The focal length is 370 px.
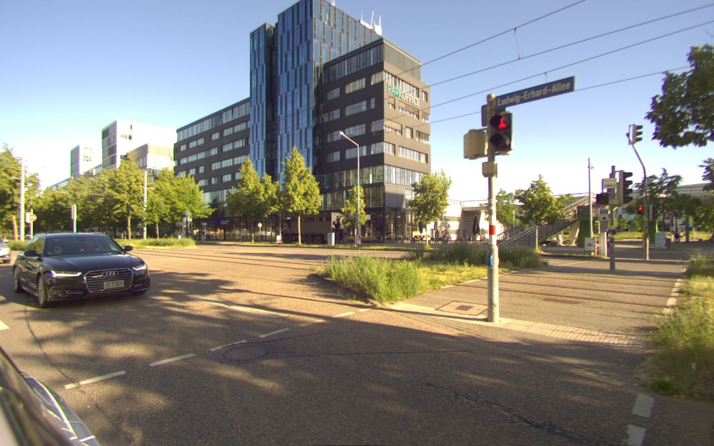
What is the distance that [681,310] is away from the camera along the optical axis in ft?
20.5

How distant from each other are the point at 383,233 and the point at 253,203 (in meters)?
18.1

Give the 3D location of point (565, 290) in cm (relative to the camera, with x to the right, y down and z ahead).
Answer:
(480, 149, 832)

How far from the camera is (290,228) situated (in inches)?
1883

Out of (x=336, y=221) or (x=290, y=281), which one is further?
(x=336, y=221)

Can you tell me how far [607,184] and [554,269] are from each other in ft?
11.2

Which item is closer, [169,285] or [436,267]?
[169,285]

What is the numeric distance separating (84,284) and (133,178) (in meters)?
46.6

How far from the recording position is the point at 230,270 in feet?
45.4

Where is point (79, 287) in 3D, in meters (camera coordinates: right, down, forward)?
(-5.76, 1.35, 7.87)

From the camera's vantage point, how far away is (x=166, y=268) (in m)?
15.0

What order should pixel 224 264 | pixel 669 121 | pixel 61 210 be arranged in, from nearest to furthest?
pixel 669 121 < pixel 224 264 < pixel 61 210

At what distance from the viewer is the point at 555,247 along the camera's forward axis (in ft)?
126

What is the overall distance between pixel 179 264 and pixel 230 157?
66880 millimetres

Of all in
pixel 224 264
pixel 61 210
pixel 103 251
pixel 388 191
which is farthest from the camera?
pixel 61 210

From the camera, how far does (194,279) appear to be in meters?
11.5

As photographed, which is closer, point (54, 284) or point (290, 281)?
point (54, 284)

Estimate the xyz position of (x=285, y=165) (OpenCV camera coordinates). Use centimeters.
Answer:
(-770, -633, 4289)

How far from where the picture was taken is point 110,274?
8.13 metres

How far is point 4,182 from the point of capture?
38507mm

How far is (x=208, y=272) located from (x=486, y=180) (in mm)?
10619

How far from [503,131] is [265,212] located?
151 feet

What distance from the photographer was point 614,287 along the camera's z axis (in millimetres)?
8732
